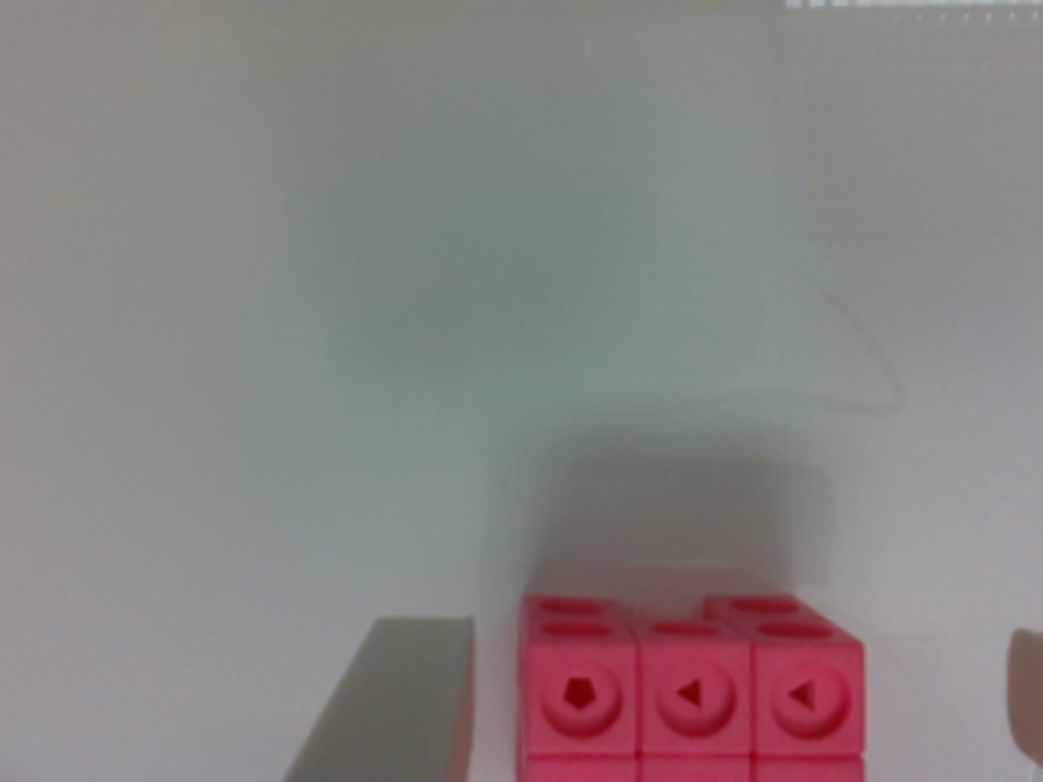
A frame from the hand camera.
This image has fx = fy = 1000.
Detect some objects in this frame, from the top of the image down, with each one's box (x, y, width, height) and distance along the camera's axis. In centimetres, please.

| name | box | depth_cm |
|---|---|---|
| red plastic block | [704, 593, 117, 36] | 18.9 |
| red plastic block | [522, 596, 114, 160] | 16.4 |
| red plastic block | [632, 619, 121, 137] | 16.6 |
| red plastic block | [750, 619, 114, 137] | 16.5 |

